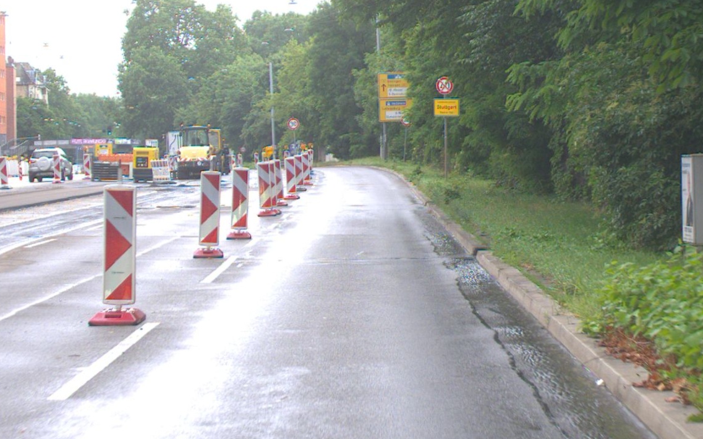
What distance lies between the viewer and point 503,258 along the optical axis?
28.2 m

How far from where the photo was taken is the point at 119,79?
764 inches

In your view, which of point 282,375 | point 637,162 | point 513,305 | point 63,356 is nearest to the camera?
point 282,375

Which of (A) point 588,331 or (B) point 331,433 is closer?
(B) point 331,433

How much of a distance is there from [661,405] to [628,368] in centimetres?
175

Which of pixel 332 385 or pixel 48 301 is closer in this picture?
pixel 332 385

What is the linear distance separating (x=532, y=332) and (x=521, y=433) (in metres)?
6.05

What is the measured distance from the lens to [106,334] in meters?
17.6

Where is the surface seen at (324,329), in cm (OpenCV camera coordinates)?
(-23, 94, 1833)

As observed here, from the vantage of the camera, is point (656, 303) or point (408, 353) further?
point (408, 353)

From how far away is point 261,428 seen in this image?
464 inches

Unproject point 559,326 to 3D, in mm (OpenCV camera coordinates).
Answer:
(1805, 924, 18325)

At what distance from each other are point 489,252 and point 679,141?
12.9ft

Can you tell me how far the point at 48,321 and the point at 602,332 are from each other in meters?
5.37

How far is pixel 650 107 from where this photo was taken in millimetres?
27107

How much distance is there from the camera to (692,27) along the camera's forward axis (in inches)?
869

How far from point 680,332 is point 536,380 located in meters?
1.24

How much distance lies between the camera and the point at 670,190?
2729 centimetres

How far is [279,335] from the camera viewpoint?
682 inches

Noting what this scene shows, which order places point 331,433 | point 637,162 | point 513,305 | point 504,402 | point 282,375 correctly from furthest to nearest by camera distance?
point 637,162 → point 513,305 → point 282,375 → point 504,402 → point 331,433

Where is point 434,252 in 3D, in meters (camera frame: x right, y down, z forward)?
(1.19, 0.47, 30.08)

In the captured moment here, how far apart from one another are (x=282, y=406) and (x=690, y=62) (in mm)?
11537

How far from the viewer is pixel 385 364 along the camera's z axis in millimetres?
15425
